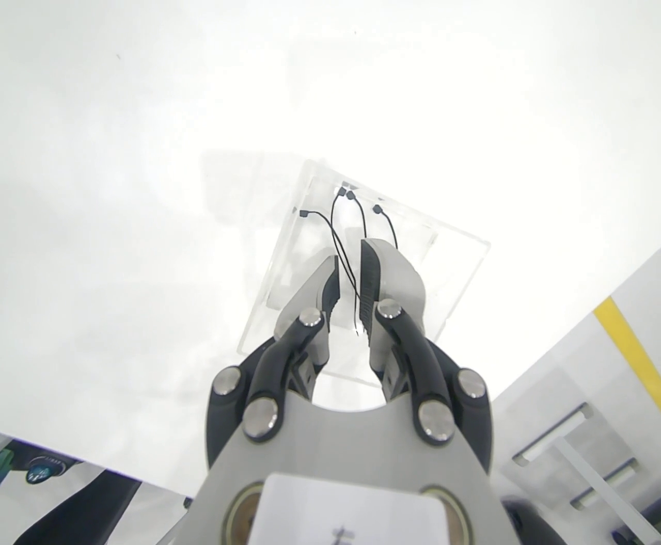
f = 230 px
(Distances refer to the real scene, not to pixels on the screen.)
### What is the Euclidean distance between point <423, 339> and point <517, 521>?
Approximately 2040 mm

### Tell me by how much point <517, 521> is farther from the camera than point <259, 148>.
Approximately 1121 mm

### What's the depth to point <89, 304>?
Approximately 133 mm

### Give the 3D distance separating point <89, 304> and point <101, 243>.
Approximately 39 mm

